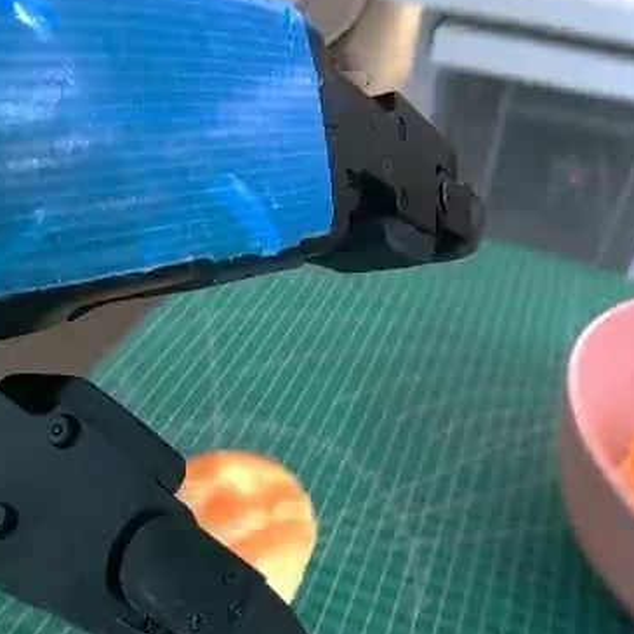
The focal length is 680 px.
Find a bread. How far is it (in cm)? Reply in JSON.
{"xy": [244, 497], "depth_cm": 28.2}
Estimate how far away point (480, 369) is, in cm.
42.3
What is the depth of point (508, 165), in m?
1.454
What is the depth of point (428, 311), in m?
0.459
